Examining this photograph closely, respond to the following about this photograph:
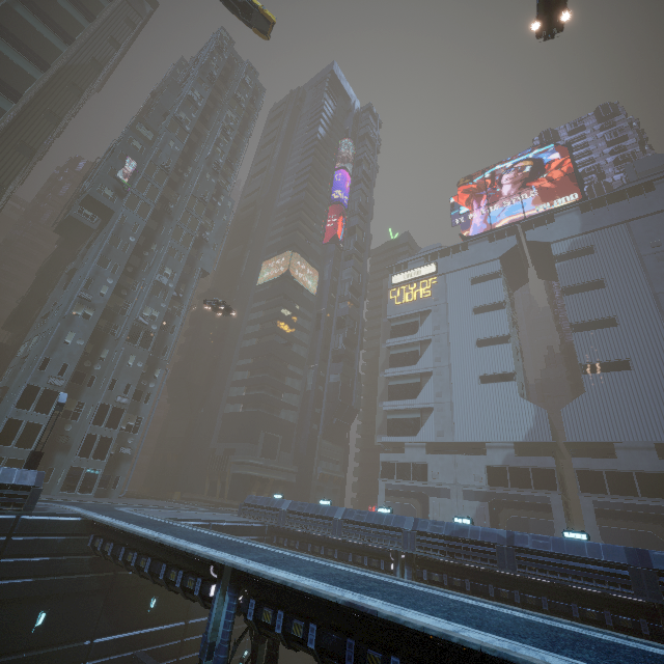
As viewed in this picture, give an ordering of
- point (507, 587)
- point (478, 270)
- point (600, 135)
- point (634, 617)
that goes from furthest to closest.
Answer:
point (600, 135)
point (478, 270)
point (507, 587)
point (634, 617)

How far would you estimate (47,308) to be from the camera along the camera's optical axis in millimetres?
39812

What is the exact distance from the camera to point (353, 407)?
6003cm

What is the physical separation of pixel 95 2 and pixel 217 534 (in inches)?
2571

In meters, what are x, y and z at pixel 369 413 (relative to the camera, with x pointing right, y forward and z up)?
(8.58, 75.25, -18.46)

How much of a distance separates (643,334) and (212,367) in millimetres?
62072

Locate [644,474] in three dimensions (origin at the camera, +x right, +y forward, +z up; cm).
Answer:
(3357, 3562, -1531)

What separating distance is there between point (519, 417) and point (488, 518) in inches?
530

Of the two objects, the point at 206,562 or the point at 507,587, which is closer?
the point at 206,562

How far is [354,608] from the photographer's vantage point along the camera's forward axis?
8828 mm

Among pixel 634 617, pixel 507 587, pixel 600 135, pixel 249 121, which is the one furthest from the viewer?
pixel 600 135

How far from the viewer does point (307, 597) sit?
33.8 ft

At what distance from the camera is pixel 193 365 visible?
55938 mm

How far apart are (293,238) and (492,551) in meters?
59.4

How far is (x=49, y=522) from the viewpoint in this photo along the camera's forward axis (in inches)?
720

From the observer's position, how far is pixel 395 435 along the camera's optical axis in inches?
2149

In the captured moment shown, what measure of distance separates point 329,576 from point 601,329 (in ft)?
158

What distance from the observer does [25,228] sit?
74.8 m

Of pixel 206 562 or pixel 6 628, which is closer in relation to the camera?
pixel 206 562

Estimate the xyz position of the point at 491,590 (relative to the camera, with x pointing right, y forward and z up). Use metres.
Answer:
(9.26, 19.30, -15.05)

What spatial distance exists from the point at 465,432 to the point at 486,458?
4.30 meters

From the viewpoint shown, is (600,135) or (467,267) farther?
(600,135)

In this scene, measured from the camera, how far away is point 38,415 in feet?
96.4
